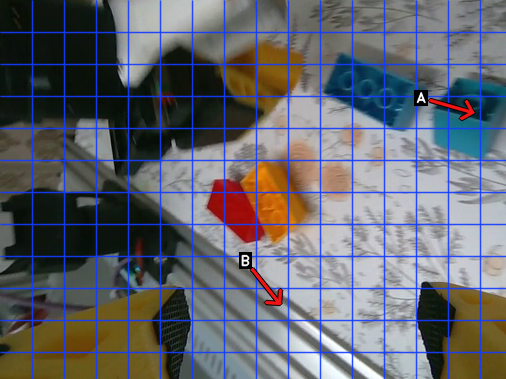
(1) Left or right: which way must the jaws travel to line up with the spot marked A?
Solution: right
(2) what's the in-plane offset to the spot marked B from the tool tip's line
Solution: left: 1.7 centimeters / down: 17.6 centimeters
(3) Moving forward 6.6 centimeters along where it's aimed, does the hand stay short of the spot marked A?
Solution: yes
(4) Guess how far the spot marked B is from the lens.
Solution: roughly 31.9 centimeters
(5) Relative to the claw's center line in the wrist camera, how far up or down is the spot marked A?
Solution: up: 1.3 centimeters
